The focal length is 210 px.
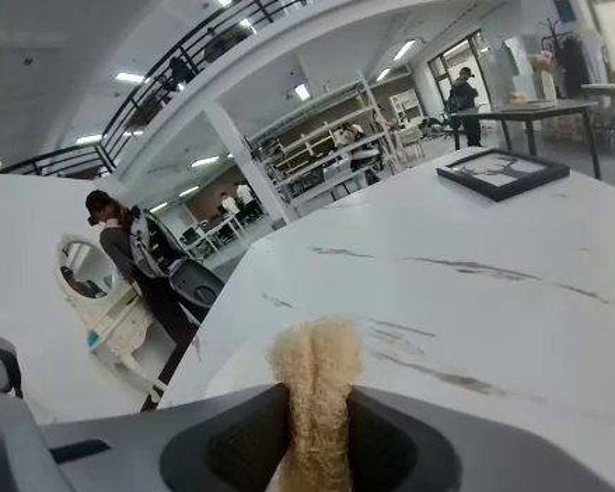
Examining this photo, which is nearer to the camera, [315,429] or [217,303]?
[315,429]

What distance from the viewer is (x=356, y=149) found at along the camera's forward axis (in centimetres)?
338.7

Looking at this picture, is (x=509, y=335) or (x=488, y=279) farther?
(x=488, y=279)

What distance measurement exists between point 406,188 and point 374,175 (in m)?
4.153

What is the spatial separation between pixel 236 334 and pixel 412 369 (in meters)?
0.247

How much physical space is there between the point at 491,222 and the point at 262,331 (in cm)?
32.5

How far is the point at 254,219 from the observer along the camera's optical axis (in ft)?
19.317

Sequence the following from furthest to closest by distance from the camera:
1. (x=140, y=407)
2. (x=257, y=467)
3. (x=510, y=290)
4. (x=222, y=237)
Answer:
1. (x=222, y=237)
2. (x=140, y=407)
3. (x=510, y=290)
4. (x=257, y=467)

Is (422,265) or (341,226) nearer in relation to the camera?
(422,265)

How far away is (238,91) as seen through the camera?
3.237 meters

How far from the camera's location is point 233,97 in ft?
10.931

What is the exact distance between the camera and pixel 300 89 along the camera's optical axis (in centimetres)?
423.8

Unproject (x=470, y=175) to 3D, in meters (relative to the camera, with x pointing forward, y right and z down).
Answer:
(0.310, 0.277, -0.132)

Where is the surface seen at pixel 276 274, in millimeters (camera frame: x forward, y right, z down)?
(391, -58, 51)

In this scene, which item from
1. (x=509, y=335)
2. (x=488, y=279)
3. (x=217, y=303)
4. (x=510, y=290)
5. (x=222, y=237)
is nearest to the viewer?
(x=509, y=335)

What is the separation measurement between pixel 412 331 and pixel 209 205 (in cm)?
646.4

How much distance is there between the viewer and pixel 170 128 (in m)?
3.149

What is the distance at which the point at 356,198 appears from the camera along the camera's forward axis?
0.532m

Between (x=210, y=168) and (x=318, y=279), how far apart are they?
628.6 centimetres

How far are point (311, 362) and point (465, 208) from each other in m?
0.309

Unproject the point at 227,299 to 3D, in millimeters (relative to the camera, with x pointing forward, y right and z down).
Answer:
(411, -165, 105)

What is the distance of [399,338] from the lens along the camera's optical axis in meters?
0.157

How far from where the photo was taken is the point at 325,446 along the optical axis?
6.8 cm
